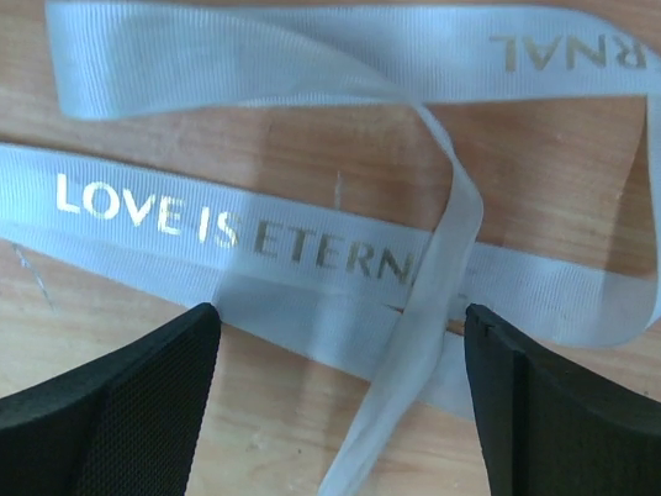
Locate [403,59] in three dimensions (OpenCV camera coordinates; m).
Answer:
(0.019, -0.047, 0.132)

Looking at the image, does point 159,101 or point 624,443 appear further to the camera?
point 159,101

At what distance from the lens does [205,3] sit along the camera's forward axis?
0.426 ft

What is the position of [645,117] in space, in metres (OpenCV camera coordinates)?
(0.083, -0.034, 0.133)

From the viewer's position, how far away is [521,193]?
0.461 ft

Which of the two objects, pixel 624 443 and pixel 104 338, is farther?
pixel 104 338

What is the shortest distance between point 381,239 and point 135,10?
84 millimetres

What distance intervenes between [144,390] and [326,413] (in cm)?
7.6

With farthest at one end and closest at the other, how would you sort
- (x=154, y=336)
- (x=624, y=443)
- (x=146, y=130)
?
(x=146, y=130) → (x=154, y=336) → (x=624, y=443)

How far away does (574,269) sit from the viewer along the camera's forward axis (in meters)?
0.146

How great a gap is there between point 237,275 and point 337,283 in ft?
0.092

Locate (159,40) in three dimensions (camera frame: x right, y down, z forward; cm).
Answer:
(-4.2, -5.1, 13.2)

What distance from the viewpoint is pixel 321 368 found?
0.519 ft

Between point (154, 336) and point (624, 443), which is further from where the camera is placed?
point (154, 336)

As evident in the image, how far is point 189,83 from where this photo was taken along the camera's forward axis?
0.135 metres

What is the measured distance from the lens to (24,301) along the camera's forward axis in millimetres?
156

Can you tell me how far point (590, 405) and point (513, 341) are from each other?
3.4 cm

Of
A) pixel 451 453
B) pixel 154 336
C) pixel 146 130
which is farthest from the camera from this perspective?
pixel 451 453

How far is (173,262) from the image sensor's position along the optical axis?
15.0 cm

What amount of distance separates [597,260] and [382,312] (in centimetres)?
6.3

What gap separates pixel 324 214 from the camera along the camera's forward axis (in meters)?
0.144

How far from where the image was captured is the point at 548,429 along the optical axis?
0.264 feet

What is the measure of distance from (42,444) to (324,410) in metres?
0.103
